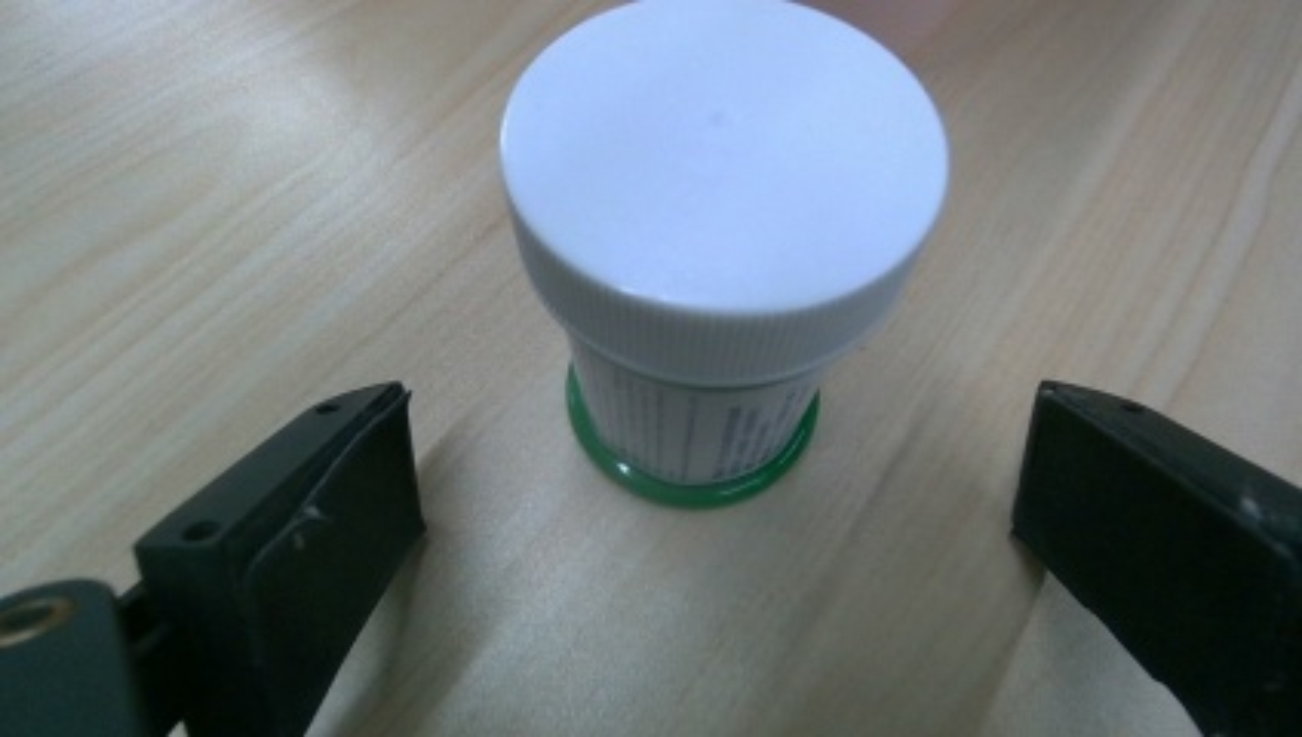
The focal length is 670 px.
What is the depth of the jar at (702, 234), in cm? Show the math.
True size ≈ 3.8 cm
Opposite edges: (505, 115), (865, 333)
Size in the image = √((865 - 505)² + (333 - 115)²) = 421 px
Depth = focal length × true size / size in the image = 670 × 3.8 / 421 = 6.0 cm
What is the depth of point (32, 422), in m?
0.10
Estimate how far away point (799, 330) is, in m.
0.06
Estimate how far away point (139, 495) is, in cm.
10.0
